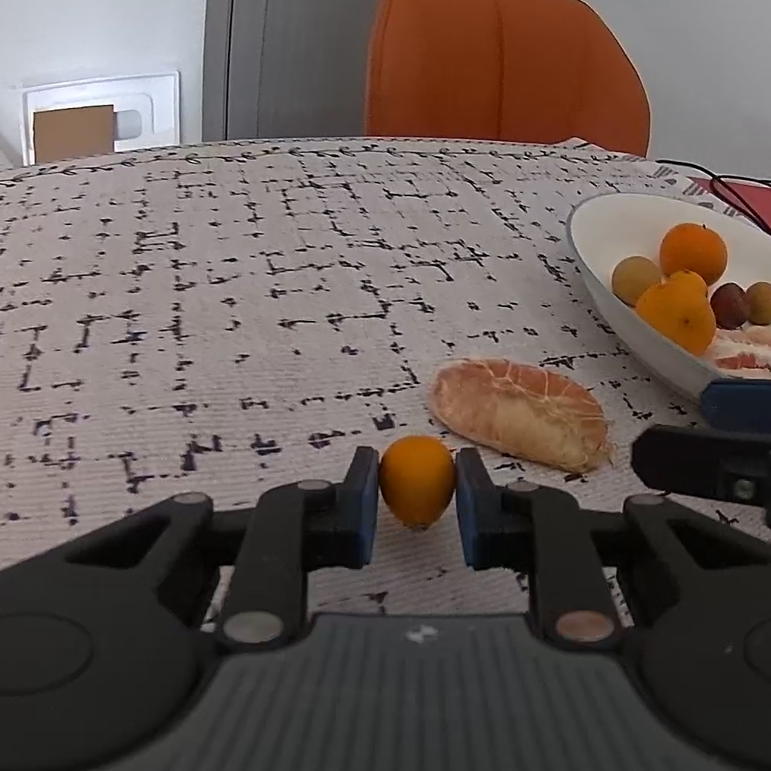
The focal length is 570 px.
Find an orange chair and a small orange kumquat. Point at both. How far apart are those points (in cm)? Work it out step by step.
Orange chair: pixel (500, 55), depth ≈ 74.4 cm
Small orange kumquat: pixel (417, 480), depth ≈ 13.8 cm
Offset in the image plane ≈ 44.4 cm
Depth offset = 74.4 - 13.8 = 60.6 cm
Total distance = sqrt(offset in the image plane^2 + depth offset^2) = sqrt(44.4^2 + 60.6^2) = 75.1 cm
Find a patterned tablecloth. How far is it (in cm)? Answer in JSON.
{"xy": [197, 290], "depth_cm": 24.6}
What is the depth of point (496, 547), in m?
0.10
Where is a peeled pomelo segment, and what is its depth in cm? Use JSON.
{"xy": [521, 413], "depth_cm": 19.8}
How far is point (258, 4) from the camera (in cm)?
132.1
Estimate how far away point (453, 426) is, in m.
0.20
